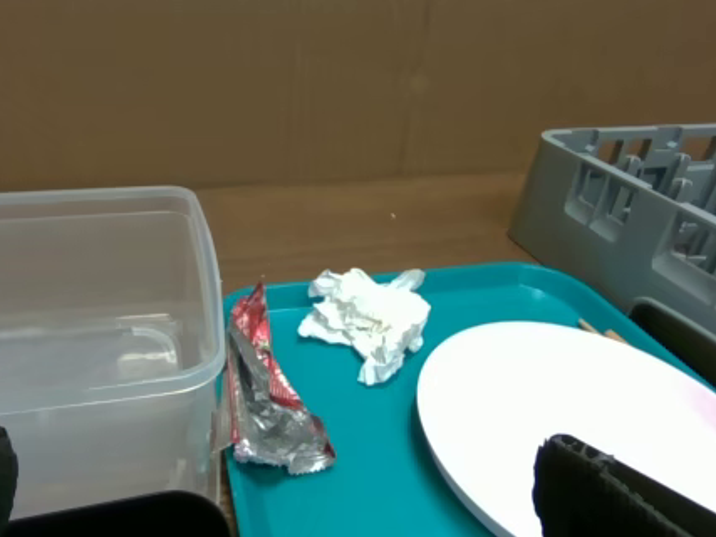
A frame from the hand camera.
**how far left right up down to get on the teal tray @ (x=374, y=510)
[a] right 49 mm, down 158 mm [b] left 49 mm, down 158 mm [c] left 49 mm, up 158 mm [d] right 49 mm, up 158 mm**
a

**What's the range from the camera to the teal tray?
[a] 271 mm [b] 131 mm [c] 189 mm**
a

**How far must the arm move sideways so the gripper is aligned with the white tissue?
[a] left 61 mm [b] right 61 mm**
b

